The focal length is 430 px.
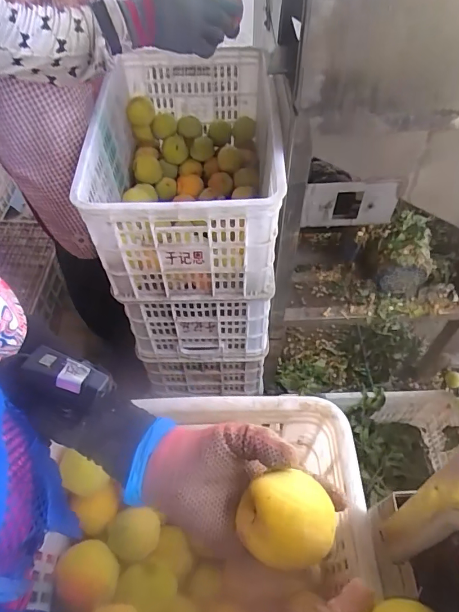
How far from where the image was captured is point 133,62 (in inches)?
39.28

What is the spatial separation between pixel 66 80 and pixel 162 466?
24.32 inches

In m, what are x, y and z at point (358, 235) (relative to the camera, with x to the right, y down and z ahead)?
(0.336, -0.183, 1.119)

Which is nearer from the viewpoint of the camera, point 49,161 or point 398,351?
point 49,161

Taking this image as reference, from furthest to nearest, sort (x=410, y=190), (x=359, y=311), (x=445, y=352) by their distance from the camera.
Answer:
(x=445, y=352), (x=359, y=311), (x=410, y=190)

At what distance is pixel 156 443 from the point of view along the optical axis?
35.5cm

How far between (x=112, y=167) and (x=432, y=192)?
660 mm

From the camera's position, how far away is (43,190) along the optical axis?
0.833 meters

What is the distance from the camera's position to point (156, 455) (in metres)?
0.349

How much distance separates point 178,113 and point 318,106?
1.704ft

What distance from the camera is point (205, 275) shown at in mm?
831

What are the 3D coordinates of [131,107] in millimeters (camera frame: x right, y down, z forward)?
(-237, -481, 1025)

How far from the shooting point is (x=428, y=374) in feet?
4.958

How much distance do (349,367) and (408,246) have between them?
61.6 cm

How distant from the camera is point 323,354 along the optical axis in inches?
62.59

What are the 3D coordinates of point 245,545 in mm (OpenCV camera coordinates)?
(12, 178, 321)

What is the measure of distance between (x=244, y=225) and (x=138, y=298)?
31.2cm

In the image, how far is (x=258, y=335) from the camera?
1.023 metres

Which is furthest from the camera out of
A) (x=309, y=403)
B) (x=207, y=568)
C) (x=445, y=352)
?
(x=445, y=352)

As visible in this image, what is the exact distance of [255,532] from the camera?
31.5 cm

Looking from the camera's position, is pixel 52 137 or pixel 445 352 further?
pixel 445 352

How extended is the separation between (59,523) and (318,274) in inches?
38.96

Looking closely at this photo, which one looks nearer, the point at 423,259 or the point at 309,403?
the point at 309,403
